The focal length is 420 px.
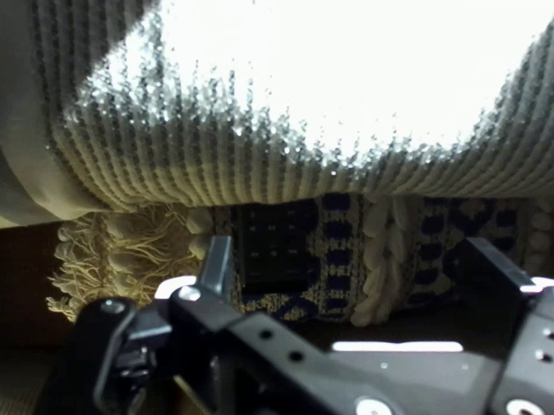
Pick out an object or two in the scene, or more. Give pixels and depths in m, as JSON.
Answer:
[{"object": "remote", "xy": [271, 244], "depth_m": 0.297}, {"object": "fringed pillow", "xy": [337, 259], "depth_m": 0.309}]

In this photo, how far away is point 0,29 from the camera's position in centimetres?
16.8

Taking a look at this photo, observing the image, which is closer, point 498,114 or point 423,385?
point 423,385

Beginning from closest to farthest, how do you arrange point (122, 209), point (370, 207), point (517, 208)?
point (122, 209)
point (370, 207)
point (517, 208)

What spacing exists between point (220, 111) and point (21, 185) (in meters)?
0.105

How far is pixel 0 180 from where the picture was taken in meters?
0.192

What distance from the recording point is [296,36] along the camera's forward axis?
0.160 m

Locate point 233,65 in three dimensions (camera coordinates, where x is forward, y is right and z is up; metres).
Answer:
(0.161, -0.017, 0.054)

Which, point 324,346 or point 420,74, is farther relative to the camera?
point 324,346

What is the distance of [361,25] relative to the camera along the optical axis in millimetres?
161

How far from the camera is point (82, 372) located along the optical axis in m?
0.085

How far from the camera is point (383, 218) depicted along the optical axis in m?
0.300

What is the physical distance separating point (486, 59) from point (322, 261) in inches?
7.06

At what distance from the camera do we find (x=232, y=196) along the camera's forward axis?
197 mm

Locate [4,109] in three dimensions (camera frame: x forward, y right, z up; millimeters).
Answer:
(174, -114, 41)

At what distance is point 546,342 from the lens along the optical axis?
92 millimetres

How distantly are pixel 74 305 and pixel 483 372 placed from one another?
0.916 ft

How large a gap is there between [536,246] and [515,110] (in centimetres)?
21.2
